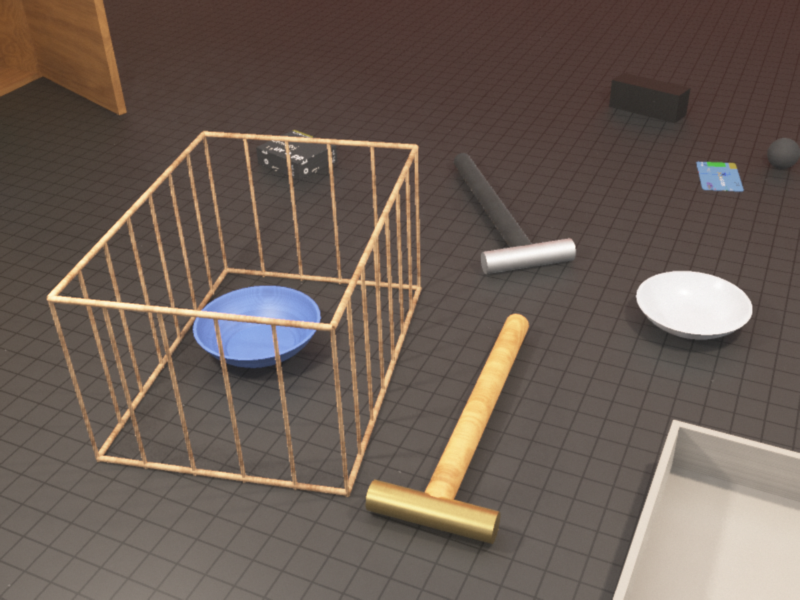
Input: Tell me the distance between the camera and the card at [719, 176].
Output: 1.264 m
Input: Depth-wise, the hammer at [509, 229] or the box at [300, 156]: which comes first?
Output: The hammer
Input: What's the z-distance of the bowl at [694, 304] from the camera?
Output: 1.006 m
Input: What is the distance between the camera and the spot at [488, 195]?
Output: 1.188 m
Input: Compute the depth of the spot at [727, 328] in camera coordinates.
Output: 0.960 m
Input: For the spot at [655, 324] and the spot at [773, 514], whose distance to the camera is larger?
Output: The spot at [655, 324]
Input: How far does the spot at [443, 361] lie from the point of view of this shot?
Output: 0.942 m
